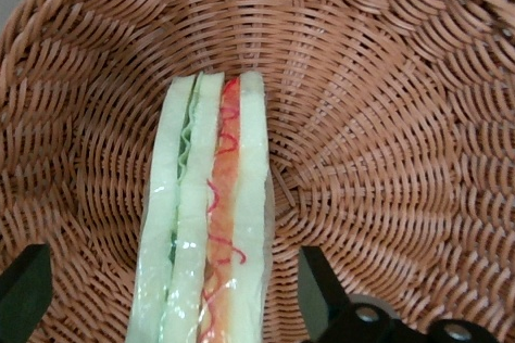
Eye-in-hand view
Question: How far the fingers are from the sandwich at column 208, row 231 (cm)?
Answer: The fingertips are 1.4 centimeters from the sandwich at column 208, row 231.

